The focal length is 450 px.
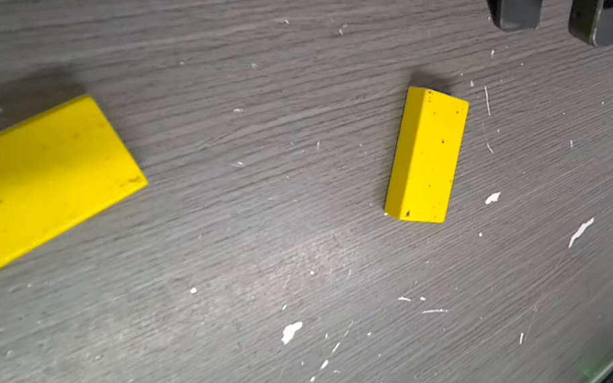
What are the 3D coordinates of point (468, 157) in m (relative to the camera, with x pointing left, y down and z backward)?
(-0.093, -0.019, -0.245)

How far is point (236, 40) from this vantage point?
0.181 m

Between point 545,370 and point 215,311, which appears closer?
point 215,311

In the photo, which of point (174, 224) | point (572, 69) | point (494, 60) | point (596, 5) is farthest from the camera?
point (572, 69)

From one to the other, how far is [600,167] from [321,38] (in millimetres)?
248

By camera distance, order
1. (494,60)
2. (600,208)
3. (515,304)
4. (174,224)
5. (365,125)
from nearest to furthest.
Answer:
1. (174,224)
2. (365,125)
3. (494,60)
4. (515,304)
5. (600,208)

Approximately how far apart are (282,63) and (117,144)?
66 mm

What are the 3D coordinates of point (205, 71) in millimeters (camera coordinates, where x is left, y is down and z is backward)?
(34, -41, -179)

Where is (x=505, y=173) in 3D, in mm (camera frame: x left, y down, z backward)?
(-124, -11, -262)

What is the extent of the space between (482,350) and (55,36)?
0.271m

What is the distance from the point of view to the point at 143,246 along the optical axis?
0.185m

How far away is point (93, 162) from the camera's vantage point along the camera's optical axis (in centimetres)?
15.9

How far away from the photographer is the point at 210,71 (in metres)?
0.179

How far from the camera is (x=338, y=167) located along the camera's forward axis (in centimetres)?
21.2

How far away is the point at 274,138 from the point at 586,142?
234 mm

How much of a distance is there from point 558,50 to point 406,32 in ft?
0.401

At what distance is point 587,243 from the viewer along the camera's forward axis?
1.051 ft

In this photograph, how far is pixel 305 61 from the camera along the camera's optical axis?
193 millimetres

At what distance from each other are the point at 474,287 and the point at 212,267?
16.1 centimetres

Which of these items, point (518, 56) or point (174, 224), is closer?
point (174, 224)

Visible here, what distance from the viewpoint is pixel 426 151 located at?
0.215 meters

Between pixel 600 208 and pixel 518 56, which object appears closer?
pixel 518 56

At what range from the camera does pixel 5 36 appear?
0.156m
